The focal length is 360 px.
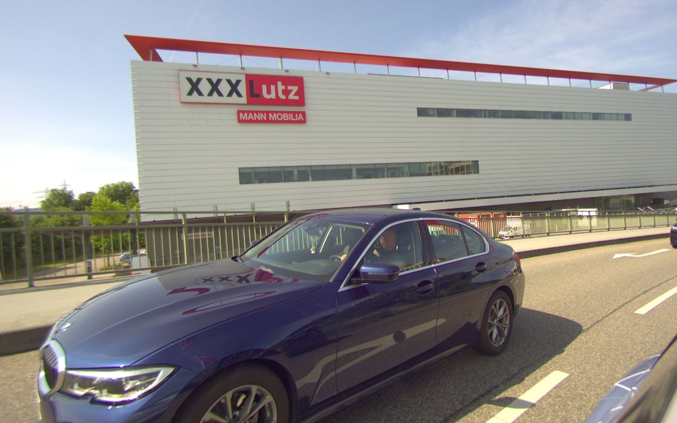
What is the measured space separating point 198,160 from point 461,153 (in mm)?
45018

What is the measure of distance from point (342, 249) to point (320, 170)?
5340 cm

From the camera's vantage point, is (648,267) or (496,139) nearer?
(648,267)

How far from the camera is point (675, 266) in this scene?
362 inches

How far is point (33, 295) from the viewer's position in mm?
35497

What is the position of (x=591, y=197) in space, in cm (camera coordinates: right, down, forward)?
(5434, -295, 7731)

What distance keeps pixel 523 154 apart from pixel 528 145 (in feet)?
7.40

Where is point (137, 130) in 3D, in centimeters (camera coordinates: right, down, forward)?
(-2739, -1056, 4856)

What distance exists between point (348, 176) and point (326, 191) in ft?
14.9

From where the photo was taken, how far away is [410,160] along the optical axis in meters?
62.3

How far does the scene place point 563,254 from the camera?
11038 mm

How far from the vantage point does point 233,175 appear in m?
52.6

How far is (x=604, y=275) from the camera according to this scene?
25.8 feet

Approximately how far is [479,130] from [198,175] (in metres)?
49.9

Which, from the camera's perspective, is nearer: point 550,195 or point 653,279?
point 653,279

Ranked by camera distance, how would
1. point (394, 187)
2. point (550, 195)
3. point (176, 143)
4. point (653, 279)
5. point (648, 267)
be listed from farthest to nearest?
point (550, 195) → point (394, 187) → point (176, 143) → point (648, 267) → point (653, 279)

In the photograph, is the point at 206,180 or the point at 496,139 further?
the point at 496,139

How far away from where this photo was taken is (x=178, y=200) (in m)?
50.2

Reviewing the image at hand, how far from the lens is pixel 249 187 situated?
2099 inches

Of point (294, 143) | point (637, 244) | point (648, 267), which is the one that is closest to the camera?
point (648, 267)

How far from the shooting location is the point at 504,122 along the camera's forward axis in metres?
69.0

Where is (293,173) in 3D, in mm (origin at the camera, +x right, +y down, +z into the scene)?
(-7094, -5740, 56959)

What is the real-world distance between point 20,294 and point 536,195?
245ft
